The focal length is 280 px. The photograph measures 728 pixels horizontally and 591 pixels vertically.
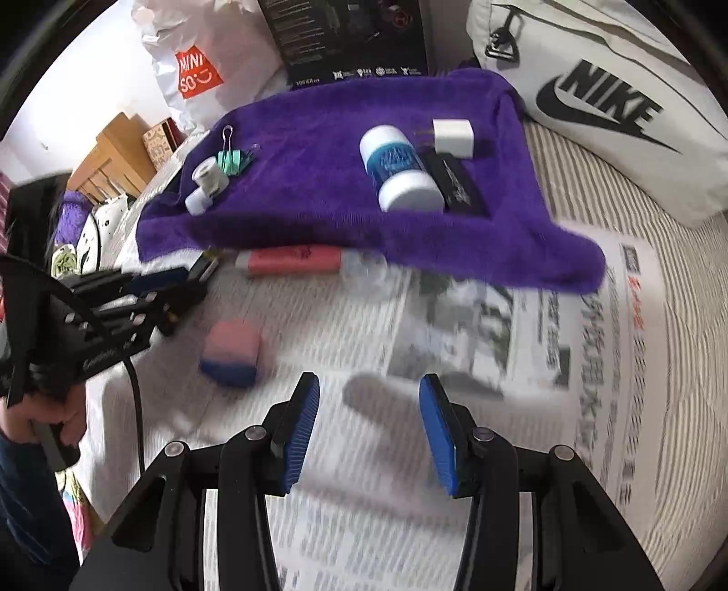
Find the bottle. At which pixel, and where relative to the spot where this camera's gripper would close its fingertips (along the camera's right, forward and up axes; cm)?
[400,169], offset (1.6, 1.3, 11.5)

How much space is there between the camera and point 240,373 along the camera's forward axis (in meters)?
0.137

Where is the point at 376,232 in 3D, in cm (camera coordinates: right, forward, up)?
(0.3, 14.1, 4.0)

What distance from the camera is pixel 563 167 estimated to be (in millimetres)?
174

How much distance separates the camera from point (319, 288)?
167mm

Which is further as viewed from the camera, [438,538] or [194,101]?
[194,101]

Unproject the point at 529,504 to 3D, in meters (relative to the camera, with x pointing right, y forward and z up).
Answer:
(0.075, 0.091, -0.091)

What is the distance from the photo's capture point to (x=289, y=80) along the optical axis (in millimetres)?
316

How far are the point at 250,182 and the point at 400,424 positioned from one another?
0.782 ft

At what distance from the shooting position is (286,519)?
0.108m

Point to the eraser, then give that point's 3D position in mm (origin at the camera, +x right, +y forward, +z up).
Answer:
(232, 352), at (-76, 139, -24)

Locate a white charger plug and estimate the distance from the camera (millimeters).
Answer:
[452,137], 167 millimeters

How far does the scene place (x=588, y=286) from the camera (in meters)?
0.123

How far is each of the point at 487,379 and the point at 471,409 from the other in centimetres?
1.7

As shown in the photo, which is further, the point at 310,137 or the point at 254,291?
the point at 310,137

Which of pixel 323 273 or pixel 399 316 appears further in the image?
pixel 323 273

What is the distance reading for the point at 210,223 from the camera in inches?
6.75

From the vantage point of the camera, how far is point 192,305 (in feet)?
0.604

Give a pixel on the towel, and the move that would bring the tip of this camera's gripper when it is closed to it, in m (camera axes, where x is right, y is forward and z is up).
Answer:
[319,151], offset (-0.047, 0.094, 0.182)

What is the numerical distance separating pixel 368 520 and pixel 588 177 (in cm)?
29.3

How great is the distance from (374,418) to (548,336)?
10.1 centimetres
